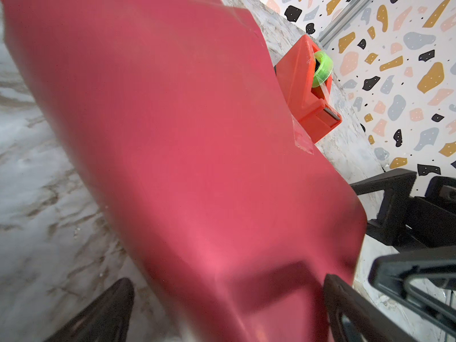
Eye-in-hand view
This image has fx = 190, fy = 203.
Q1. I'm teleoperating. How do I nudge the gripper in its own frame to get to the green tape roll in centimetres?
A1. 13.6 centimeters to the right, 9.5 centimeters up and 24.1 centimeters forward

